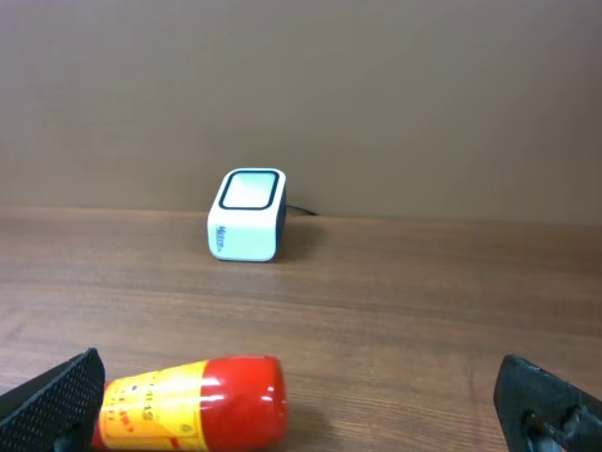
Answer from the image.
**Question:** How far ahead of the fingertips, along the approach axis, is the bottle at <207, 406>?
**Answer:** Roughly 10 centimetres

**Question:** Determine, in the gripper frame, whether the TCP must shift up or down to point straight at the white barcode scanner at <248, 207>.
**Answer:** Down

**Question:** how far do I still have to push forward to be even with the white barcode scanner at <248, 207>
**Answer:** Roughly 41 centimetres

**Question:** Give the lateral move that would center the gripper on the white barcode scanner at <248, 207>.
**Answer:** 7 centimetres to the left

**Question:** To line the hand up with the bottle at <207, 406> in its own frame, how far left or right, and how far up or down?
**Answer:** 5 centimetres to the left and 12 centimetres down

